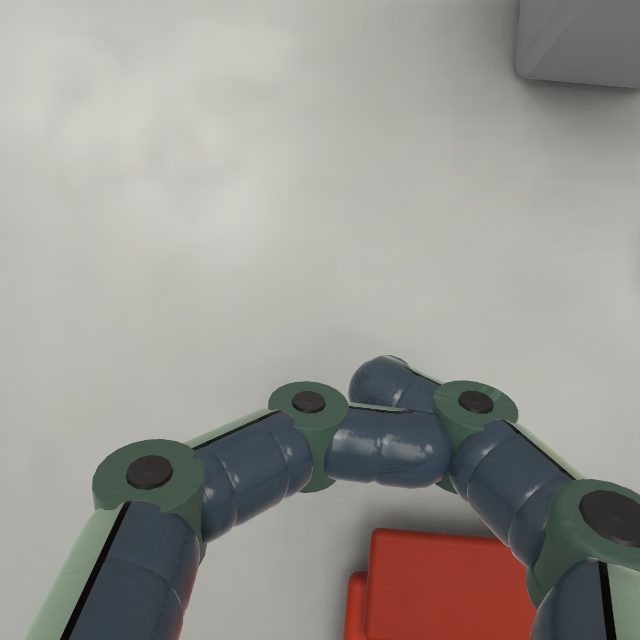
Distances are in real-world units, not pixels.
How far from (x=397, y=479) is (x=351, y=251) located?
8.5 cm

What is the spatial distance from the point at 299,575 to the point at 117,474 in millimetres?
99

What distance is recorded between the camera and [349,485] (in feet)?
0.480

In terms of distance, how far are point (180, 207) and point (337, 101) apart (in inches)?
1.95

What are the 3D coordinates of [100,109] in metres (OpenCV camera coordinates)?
(-0.057, -0.055, 0.150)

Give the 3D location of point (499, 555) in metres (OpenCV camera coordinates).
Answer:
(0.042, 0.055, 0.134)

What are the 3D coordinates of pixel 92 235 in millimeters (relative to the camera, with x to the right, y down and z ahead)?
(-59, -22, 148)

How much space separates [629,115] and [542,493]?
0.127 metres

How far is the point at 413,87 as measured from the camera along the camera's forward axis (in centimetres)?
15.1

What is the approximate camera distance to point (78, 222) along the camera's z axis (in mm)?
148

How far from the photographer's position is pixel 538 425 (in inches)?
5.80

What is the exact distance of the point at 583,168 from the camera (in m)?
0.150

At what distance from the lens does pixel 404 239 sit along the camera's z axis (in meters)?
0.149

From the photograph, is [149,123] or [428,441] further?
[149,123]

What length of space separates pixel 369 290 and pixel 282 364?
29 mm

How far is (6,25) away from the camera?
0.150 m

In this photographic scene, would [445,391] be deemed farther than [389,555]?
No

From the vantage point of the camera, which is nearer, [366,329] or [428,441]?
[428,441]

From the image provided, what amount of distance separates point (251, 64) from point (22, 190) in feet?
0.223

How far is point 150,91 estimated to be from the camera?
0.150 metres

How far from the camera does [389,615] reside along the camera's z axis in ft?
0.436
